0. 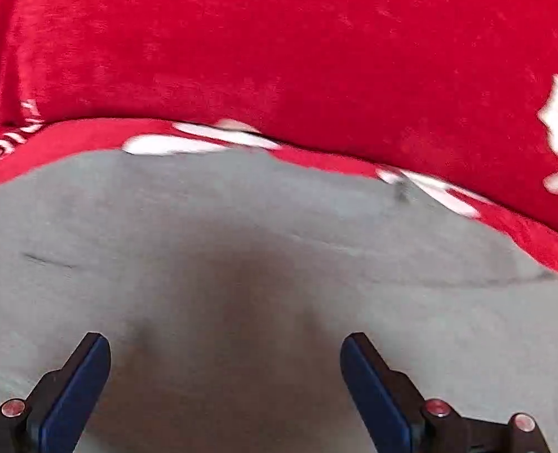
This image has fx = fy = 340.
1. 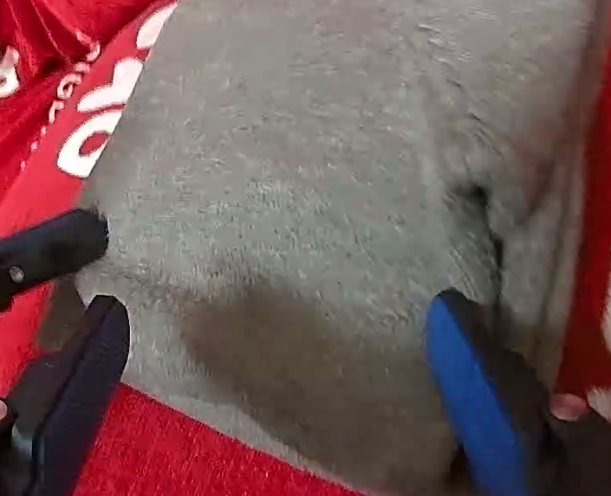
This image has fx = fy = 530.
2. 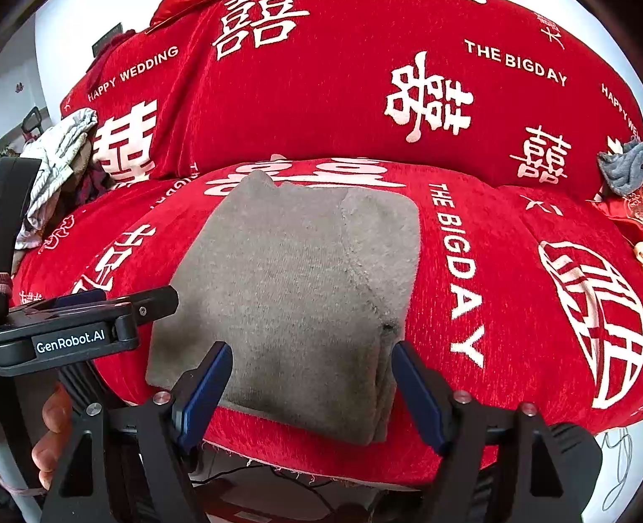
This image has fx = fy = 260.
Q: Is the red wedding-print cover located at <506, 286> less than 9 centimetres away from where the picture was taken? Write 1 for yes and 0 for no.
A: 0
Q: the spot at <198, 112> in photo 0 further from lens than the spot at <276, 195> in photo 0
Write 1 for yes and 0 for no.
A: 1
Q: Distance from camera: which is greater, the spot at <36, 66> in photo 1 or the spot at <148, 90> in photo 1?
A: spot at <36, 66> in photo 1
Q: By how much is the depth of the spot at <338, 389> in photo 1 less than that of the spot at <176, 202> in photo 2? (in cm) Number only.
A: 30.4
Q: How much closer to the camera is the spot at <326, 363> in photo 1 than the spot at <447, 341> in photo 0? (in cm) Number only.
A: 3.6
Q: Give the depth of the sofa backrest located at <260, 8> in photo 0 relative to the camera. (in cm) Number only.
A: 20.3
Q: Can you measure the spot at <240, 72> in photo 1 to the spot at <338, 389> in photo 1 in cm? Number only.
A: 12.8
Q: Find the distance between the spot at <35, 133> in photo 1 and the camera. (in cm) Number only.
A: 58.6
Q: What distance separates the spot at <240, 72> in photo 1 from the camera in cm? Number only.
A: 19.9
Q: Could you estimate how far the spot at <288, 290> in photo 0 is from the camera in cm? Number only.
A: 18.3
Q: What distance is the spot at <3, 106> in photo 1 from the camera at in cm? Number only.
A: 65.9
